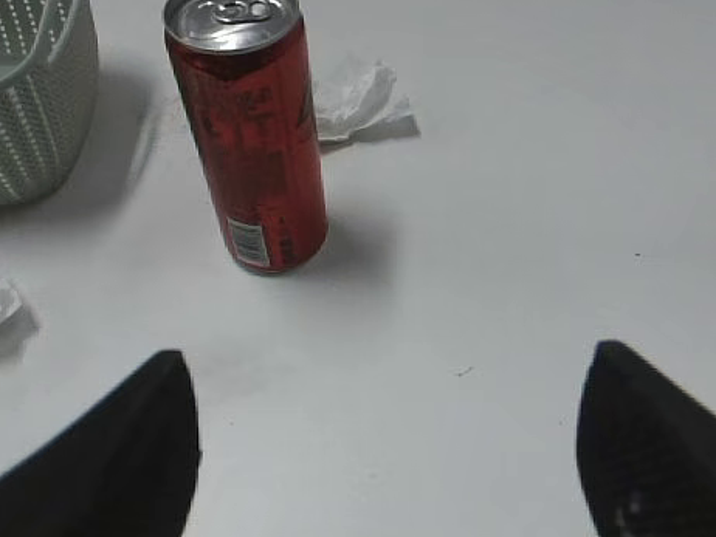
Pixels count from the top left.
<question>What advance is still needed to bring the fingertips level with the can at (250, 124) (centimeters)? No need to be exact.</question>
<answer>21 cm or so.</answer>
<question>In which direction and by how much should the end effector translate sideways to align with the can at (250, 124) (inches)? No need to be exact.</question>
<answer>That's 2 in to the left.</answer>
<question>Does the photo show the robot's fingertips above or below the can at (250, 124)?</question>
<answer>In the photo, the robot's fingertips are below the can at (250, 124).</answer>
